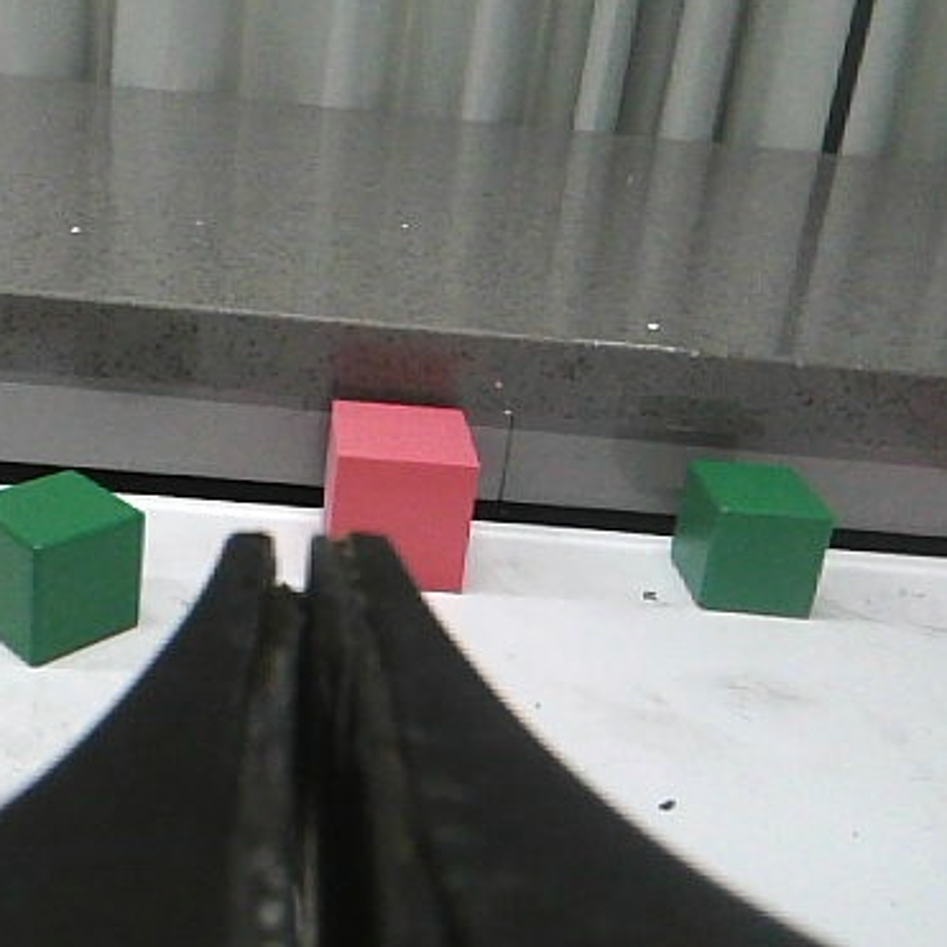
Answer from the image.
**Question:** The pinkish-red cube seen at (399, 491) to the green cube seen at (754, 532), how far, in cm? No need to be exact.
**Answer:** approx 15 centimetres

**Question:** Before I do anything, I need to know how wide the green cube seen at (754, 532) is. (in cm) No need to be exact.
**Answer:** Around 6 centimetres, I'd say.

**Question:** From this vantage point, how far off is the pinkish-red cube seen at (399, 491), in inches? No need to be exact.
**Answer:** Roughly 20 inches.

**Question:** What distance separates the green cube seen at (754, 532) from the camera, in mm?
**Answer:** Roughly 528 millimetres.

